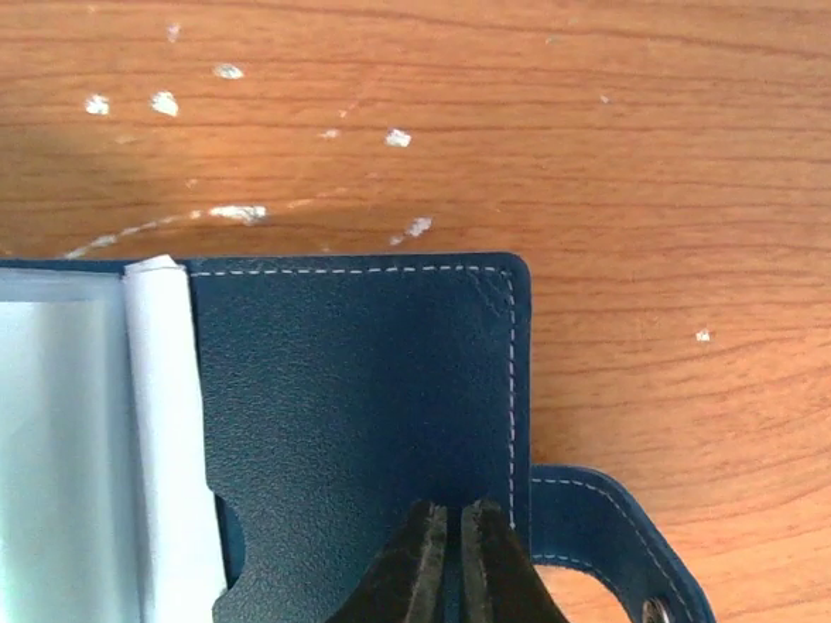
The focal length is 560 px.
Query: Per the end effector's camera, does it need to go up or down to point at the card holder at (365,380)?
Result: The gripper should go up.
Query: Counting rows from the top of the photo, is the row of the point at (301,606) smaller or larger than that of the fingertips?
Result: The row number is larger for the point at (301,606).
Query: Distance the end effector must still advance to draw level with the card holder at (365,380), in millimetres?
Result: About 9 millimetres.
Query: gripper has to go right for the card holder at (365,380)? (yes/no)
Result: No.
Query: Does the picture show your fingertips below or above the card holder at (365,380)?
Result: In the picture, the fingertips are below the card holder at (365,380).
